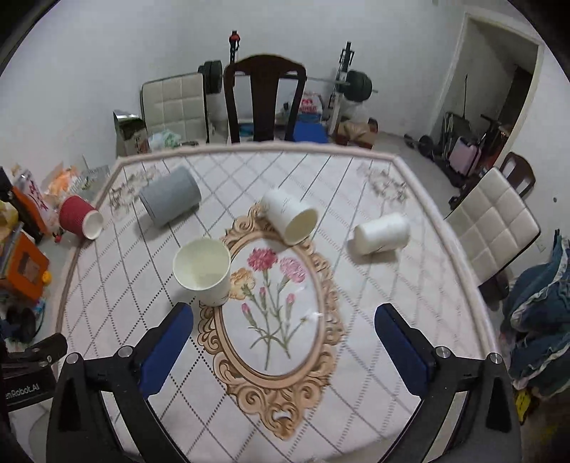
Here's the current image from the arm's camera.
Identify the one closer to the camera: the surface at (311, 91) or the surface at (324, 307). surface at (324, 307)
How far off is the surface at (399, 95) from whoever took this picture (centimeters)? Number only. 188.9
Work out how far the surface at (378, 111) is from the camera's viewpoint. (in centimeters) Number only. 208.2
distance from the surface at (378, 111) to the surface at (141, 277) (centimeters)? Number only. 274.5
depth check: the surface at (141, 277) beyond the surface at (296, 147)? no
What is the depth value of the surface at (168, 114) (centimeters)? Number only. 100.3
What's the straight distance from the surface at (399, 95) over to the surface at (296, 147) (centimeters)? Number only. 237.7
